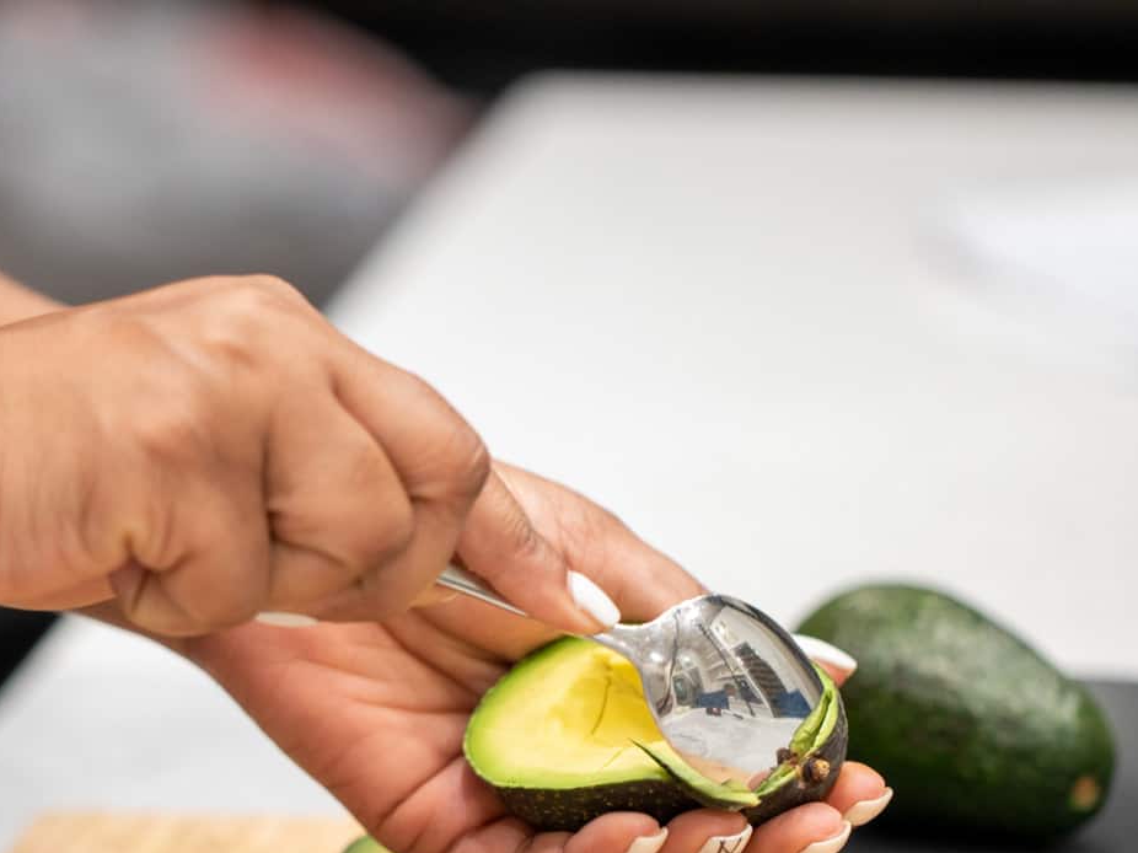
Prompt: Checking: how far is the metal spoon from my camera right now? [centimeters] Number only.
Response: 71.0

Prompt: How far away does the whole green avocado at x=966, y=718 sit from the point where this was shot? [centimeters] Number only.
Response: 79.0

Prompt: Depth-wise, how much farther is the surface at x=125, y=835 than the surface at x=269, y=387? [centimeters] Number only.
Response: 23.9

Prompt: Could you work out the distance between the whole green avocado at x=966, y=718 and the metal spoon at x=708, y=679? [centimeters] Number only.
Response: 11.0

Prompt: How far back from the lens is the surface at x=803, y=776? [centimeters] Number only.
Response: 70.3

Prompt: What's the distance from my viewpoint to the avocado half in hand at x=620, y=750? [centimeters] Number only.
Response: 71.2

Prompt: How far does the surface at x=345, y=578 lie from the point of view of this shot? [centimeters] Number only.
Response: 64.8

